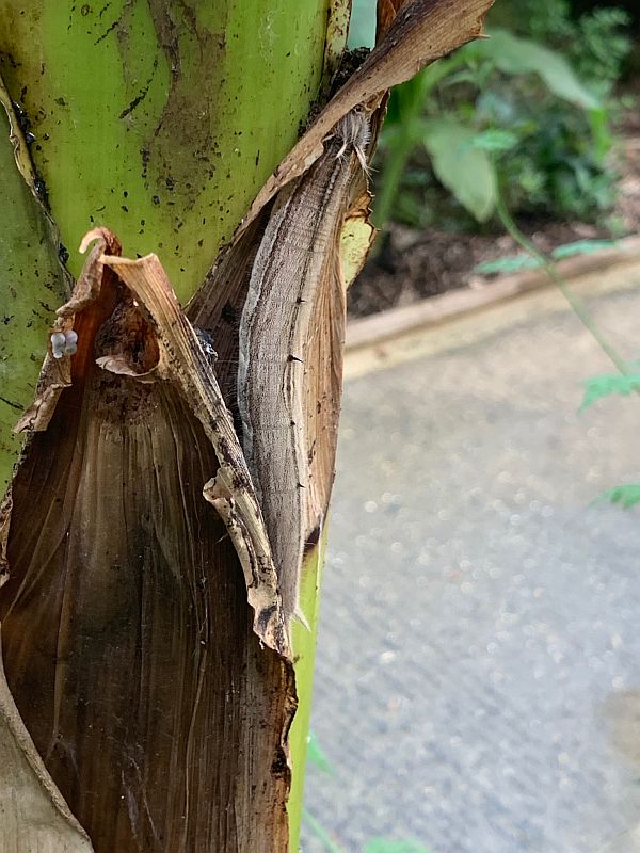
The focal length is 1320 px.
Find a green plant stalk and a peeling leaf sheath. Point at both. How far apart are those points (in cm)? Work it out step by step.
Green plant stalk: pixel (558, 282), depth: about 64.8 cm
Peeling leaf sheath: pixel (195, 395), depth: about 33.0 cm
Difference across the image: about 16.1 cm
Depth difference = 64.8 - 33.0 = 31.8 cm
Straight-line distance = sqrt(difference across the image^2 + depth difference^2) = sqrt(16.1^2 + 31.8^2) = 35.6 cm
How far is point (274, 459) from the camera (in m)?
0.34
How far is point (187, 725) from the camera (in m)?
0.35
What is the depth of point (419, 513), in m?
0.91
